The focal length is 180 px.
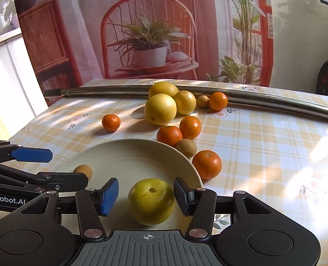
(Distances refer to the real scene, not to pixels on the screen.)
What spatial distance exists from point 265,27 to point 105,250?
1.05 m

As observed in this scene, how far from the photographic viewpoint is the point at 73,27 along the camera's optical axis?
0.54 metres

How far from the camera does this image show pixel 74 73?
2.115 feet

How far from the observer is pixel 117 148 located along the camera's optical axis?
0.25 m

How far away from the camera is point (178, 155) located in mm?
214

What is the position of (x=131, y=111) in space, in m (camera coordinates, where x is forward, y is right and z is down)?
(0.376, -0.069, -0.047)

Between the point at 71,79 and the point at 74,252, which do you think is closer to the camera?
the point at 74,252

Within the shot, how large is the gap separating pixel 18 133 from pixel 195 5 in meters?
0.79

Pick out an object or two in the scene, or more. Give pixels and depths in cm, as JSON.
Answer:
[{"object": "yellow-green round fruit", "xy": [152, 201], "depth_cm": 12.4}]

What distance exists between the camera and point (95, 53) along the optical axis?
25.05 inches

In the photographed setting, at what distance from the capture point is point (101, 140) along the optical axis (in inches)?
11.86

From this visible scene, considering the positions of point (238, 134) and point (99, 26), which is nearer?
point (238, 134)

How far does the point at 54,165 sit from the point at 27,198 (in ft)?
0.64

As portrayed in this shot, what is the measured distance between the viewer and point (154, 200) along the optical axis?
12.5cm

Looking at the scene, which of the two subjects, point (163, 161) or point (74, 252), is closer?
point (74, 252)

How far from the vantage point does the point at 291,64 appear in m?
1.01

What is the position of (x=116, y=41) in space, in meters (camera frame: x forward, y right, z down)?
(0.625, -0.181, -0.369)

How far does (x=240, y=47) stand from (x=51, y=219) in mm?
933
